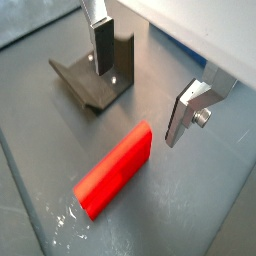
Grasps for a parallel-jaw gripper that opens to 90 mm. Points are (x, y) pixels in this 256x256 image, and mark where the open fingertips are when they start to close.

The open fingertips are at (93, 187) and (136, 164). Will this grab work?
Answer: No

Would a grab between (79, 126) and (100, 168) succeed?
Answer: No

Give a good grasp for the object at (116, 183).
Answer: [[99, 158], [133, 195]]

